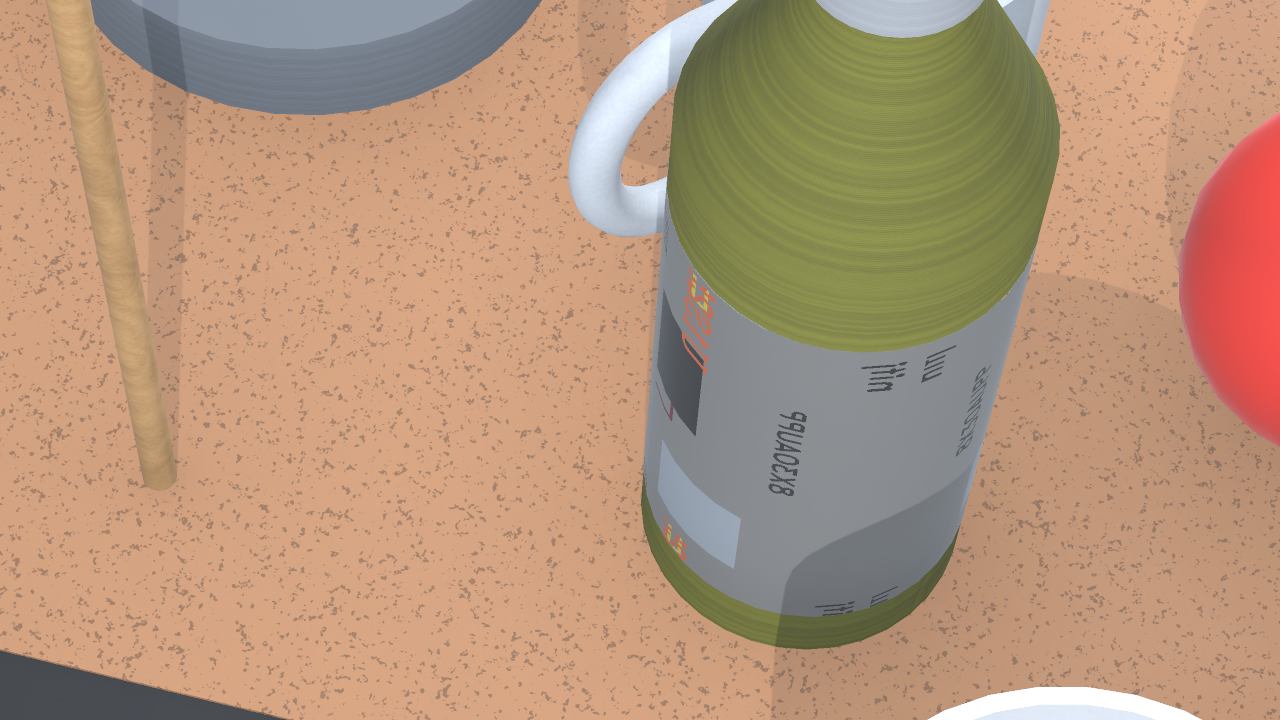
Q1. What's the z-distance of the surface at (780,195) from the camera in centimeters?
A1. 51.4

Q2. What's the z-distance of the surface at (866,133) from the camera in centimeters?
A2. 50.3

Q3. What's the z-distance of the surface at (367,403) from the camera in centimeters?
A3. 65.9

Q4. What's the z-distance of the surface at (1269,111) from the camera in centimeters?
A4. 70.1

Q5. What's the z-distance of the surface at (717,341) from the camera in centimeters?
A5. 55.2

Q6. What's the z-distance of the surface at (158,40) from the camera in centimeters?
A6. 68.2

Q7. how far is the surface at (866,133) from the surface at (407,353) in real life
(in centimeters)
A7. 18.4

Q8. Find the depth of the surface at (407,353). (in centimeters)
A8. 66.5

